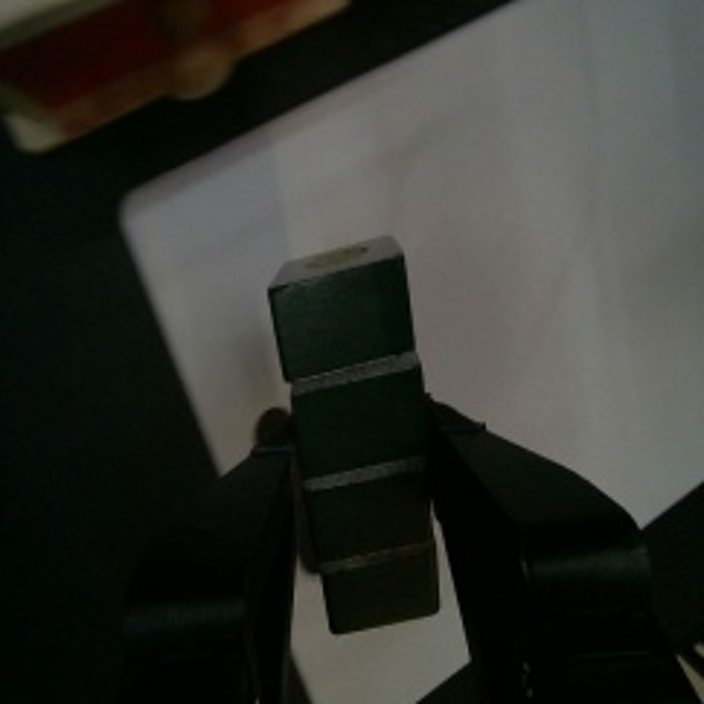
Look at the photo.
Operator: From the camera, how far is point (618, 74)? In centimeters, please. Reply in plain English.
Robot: Point (618, 74) appears at a camera distance of 23.5 cm.
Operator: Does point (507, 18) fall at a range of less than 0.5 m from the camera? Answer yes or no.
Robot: yes
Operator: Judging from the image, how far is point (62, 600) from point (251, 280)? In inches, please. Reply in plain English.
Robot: From point (62, 600) to point (251, 280) it is 6.0 in.
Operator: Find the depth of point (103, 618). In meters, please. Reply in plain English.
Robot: The range from the camera to point (103, 618) is 0.231 m.
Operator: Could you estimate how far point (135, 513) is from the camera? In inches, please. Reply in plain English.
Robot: The distance from the camera to point (135, 513) is 8.8 in.
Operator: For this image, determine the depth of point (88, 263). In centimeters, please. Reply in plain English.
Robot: The camera is separated from point (88, 263) by 20.1 cm.
